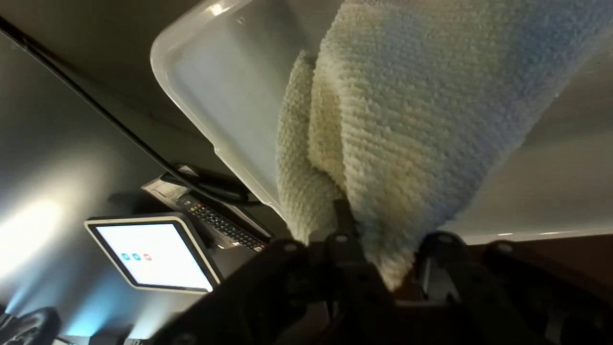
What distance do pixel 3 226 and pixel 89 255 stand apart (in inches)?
10.07

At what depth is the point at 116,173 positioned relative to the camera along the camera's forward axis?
1.965 feet

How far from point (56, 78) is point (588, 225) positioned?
597mm

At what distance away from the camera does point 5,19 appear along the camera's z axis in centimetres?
40.7

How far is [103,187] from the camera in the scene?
0.645m

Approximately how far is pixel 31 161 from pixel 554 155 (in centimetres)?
80.0

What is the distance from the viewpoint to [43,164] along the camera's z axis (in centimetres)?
64.3

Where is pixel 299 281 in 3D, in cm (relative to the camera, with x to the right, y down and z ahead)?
(-0.3, 3.7, 12.0)

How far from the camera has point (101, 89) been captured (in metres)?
0.451

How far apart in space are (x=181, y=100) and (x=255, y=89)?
71mm

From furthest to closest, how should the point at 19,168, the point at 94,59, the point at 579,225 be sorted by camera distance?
the point at 19,168, the point at 94,59, the point at 579,225

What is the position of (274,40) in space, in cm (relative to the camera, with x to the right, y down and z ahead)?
(-2.9, -11.3, 29.8)

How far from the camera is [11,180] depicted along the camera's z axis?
72.7 cm

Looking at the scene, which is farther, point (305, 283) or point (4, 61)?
point (4, 61)

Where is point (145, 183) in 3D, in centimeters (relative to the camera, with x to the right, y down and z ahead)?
(-27.5, 1.6, 59.4)

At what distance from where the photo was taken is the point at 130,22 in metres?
0.362

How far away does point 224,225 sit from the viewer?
0.578m

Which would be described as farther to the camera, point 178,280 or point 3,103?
point 178,280

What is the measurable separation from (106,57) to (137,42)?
0.192 ft

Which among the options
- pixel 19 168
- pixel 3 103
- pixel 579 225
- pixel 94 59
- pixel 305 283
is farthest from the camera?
pixel 19 168

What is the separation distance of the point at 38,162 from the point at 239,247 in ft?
1.310

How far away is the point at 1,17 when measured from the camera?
406 millimetres
